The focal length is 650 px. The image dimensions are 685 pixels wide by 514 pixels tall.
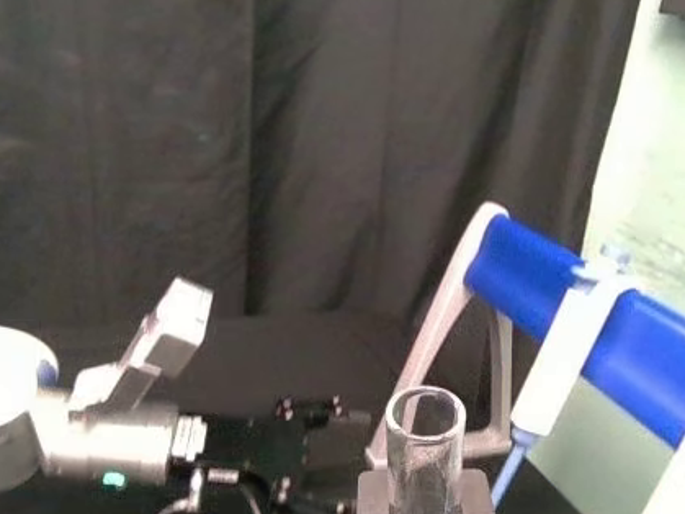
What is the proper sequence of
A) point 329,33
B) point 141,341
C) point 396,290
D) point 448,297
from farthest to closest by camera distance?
point 396,290 → point 329,33 → point 448,297 → point 141,341

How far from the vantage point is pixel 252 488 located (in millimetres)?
475

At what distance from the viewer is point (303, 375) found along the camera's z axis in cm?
78.9

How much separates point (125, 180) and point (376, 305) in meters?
0.40

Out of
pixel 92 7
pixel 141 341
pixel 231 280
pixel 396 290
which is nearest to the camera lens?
pixel 141 341

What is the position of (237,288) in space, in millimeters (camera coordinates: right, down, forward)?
(-142, 44, 889)

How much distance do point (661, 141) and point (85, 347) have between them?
78.8 cm

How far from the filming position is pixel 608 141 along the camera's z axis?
0.93 m

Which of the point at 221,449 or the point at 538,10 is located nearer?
the point at 221,449

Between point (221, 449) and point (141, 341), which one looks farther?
point (221, 449)

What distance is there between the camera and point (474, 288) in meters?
0.56

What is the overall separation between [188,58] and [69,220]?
24.1cm

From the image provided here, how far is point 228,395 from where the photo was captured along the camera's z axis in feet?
2.41

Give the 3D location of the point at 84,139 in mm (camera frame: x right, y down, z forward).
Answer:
(-294, -133, 755)

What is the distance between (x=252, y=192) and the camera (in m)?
0.85

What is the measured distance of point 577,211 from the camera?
913 millimetres

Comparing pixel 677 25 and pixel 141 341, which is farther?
pixel 677 25

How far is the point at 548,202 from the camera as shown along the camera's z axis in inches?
36.02

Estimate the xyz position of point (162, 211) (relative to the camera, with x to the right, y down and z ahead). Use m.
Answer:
(-0.222, -0.055, 0.813)

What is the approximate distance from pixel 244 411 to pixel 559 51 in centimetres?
60.0

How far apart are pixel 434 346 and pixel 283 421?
175 mm

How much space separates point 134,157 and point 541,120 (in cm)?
52.7

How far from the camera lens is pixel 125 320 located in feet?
2.83
